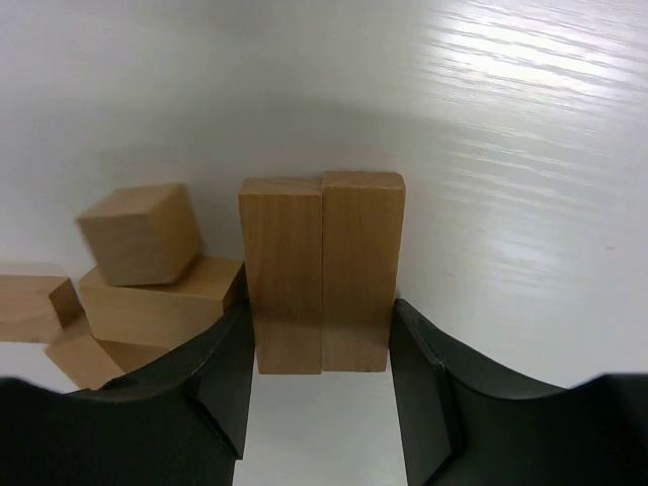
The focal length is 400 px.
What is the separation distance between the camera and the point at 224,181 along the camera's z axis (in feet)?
0.44

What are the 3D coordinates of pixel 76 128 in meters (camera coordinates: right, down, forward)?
(-0.083, -0.039, 0.129)

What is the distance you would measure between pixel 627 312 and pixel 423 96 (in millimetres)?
108

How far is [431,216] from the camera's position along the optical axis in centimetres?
13.2

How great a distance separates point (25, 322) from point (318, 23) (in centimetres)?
15.8

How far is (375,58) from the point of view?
11.1 centimetres

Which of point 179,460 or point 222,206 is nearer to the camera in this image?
point 179,460

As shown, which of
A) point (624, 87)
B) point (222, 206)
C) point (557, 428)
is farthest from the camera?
point (222, 206)

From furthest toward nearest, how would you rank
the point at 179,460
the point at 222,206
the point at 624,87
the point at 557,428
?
the point at 222,206
the point at 624,87
the point at 179,460
the point at 557,428

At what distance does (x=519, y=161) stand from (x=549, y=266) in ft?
0.13

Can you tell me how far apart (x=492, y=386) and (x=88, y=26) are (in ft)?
0.46

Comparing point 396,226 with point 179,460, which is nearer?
point 179,460

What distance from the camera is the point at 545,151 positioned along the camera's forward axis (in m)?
0.12

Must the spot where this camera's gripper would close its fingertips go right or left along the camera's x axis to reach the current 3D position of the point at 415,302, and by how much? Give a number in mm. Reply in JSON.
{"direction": "right", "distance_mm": 34}

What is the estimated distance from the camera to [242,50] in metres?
0.11

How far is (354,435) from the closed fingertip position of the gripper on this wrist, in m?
0.08

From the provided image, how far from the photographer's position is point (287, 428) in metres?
0.19

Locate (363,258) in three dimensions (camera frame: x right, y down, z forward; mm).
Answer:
(10, 3, 127)

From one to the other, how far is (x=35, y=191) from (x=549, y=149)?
0.17 metres

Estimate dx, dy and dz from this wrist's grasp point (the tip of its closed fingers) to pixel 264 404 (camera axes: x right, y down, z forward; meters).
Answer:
(-0.028, 0.052, 0.037)

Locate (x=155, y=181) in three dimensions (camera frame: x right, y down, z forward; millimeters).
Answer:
(-60, -23, 135)

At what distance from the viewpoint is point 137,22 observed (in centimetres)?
11.2

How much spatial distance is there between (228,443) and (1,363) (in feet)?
0.55

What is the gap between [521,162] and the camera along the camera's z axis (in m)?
0.12

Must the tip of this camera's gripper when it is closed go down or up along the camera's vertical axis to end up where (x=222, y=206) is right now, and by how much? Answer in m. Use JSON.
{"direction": "up", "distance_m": 0.036}

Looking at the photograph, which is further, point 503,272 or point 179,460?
point 503,272

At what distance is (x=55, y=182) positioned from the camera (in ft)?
0.46
